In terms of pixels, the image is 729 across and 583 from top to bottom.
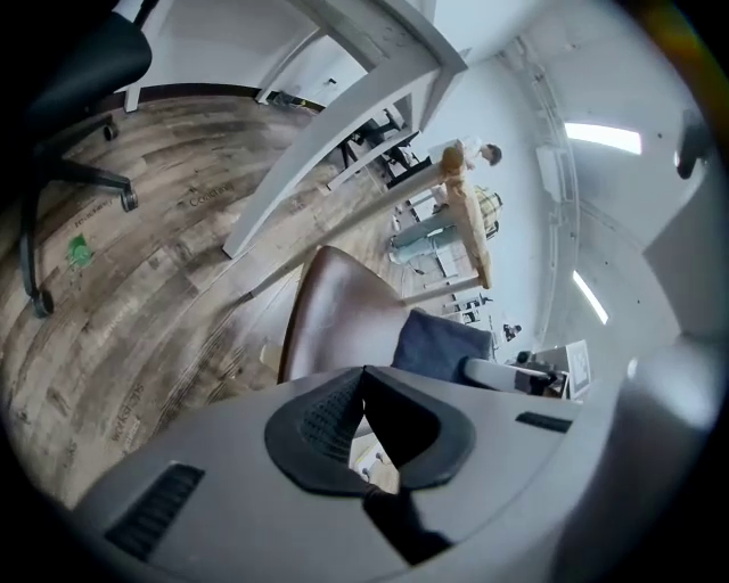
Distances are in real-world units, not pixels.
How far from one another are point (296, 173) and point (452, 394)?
0.386 metres

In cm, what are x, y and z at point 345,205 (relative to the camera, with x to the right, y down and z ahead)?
(-12.7, -64.5, 127.3)

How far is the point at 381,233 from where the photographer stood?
1.666 m

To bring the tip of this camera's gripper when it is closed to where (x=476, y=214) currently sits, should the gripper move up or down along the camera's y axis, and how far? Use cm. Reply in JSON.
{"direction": "up", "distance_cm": 20.3}

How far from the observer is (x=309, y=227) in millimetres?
885

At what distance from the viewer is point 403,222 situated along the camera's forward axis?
2.438 meters

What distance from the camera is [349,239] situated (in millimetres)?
1169

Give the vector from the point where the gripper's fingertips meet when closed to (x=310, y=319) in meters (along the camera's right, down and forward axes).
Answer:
(-0.082, -0.008, 0.129)

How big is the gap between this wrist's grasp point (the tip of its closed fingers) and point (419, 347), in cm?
8.5

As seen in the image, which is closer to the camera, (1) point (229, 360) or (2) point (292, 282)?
(1) point (229, 360)

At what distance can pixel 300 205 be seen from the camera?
86.8 cm

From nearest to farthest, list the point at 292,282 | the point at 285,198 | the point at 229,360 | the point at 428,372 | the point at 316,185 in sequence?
the point at 428,372
the point at 229,360
the point at 292,282
the point at 285,198
the point at 316,185

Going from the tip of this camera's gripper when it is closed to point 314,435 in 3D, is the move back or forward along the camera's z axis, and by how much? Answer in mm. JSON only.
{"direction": "back", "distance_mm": 47}

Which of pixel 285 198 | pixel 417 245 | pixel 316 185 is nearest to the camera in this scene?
pixel 285 198

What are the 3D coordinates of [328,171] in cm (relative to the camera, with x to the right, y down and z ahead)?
(-26.8, -93.8, 122.2)

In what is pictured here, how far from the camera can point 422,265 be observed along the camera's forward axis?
8.413 ft

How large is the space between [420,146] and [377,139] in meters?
2.113

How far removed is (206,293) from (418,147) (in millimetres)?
3608

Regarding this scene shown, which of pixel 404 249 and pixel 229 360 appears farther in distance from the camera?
pixel 404 249

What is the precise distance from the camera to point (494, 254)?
3.216 m

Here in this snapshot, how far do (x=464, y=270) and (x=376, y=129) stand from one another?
1.856 m

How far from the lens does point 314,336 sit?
23.5cm

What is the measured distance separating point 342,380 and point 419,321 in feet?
0.409

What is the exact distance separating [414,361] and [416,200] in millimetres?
3252

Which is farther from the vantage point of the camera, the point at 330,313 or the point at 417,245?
the point at 417,245

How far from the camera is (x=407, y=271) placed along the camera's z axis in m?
1.970

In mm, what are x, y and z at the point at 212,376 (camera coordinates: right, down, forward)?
(-435, 259, 375)
